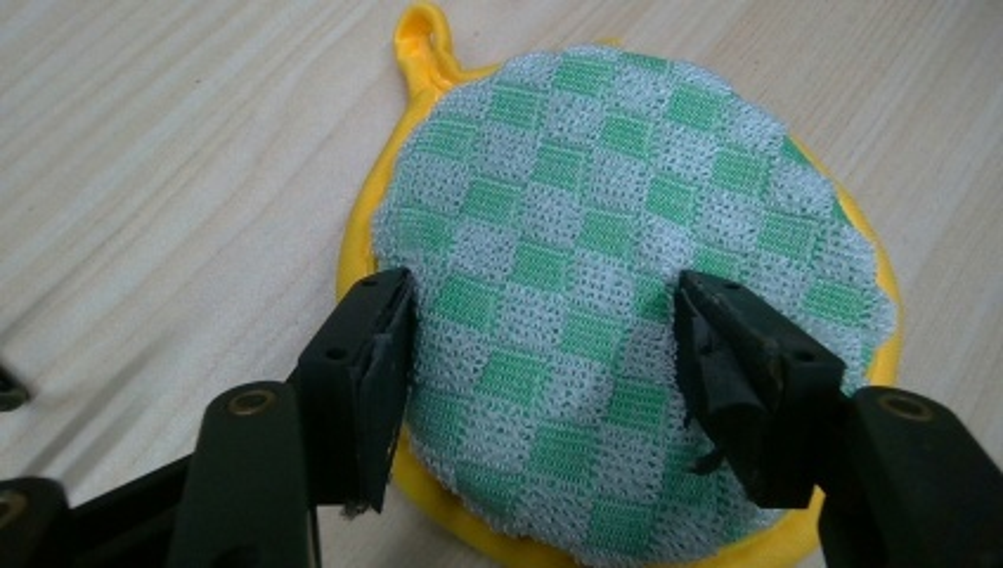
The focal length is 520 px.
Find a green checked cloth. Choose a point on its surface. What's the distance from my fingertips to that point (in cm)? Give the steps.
Where the fingertips would meet: at (545, 318), depth ≈ 11.4 cm
Green checked cloth: at (594, 171), depth ≈ 10.6 cm
Ahead = object depth - fingertip depth = 10.6 - 11.4 = -0.8 cm
Right of the fingertips ≈ 1.0 cm
Down from the fingertips ≈ -3.1 cm
Straight-line distance = sqrt(ahead^2 + right^2 + down^2) = sqrt((-0.8)^2 + 1.0^2 + (-3.1)^2) = 3.4 cm
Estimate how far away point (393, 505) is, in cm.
11.5
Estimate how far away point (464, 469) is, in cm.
9.3
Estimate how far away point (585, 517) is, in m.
0.091
